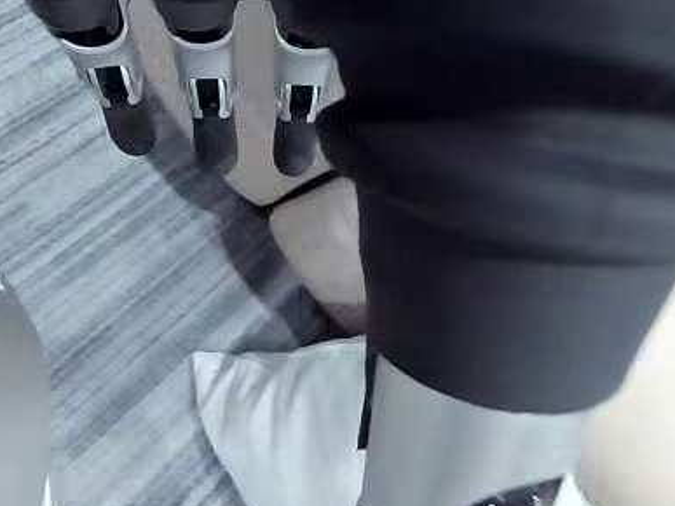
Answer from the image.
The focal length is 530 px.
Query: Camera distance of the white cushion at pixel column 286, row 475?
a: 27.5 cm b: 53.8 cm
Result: b
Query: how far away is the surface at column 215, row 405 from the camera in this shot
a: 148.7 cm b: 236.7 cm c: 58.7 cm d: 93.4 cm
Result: c
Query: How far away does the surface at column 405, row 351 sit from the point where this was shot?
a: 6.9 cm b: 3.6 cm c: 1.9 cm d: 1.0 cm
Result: a
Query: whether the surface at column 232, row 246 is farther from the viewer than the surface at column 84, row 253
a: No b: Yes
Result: b
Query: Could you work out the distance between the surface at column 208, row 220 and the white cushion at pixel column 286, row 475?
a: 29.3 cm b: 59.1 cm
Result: a
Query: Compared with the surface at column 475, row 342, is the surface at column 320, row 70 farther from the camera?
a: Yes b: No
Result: a
